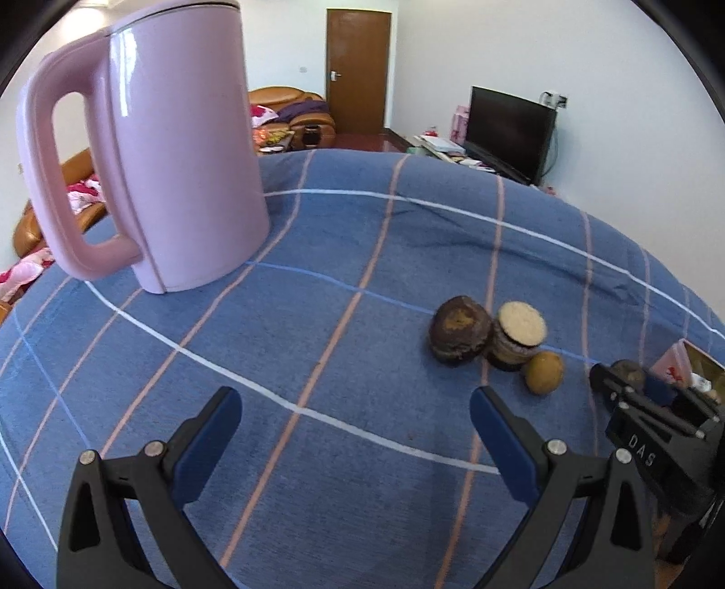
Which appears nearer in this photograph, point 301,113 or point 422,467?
point 422,467

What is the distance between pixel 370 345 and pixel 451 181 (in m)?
0.15

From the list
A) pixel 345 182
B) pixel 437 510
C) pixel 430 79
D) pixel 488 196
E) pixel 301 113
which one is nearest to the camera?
pixel 437 510

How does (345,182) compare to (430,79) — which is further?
(430,79)

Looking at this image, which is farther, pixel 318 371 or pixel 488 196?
pixel 488 196

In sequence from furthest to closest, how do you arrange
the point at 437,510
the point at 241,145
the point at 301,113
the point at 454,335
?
the point at 301,113
the point at 241,145
the point at 454,335
the point at 437,510

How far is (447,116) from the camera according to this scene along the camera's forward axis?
194.5 centimetres

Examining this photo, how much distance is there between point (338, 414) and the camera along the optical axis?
0.13 metres

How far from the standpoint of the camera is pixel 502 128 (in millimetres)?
1187

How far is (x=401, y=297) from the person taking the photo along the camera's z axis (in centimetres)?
18.3

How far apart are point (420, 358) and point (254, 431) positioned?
0.10 meters

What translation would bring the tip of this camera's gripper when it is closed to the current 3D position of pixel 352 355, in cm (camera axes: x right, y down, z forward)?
(-0.1, -0.9, 2.0)

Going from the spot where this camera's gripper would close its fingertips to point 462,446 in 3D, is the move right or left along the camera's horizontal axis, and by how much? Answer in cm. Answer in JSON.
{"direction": "right", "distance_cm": 5.4}

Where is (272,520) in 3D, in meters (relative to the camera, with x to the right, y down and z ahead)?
(-0.035, 0.091, 0.090)

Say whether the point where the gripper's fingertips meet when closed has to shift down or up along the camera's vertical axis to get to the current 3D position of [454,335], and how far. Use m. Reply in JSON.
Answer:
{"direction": "up", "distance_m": 0.021}

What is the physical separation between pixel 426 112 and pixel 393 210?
9.697 feet

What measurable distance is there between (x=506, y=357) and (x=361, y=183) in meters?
0.18

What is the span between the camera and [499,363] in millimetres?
146

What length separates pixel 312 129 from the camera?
2.48m

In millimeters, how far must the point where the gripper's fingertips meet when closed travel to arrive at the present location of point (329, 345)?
32

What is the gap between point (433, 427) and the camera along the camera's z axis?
0.12 metres

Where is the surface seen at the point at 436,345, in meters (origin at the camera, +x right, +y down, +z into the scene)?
(0.044, 0.019, 0.145)

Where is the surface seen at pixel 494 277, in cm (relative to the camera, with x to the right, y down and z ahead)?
(10.5, -2.4, 18.8)

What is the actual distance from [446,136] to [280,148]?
152.1 cm

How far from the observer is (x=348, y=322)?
167 mm

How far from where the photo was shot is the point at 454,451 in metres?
0.12

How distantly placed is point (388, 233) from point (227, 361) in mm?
151
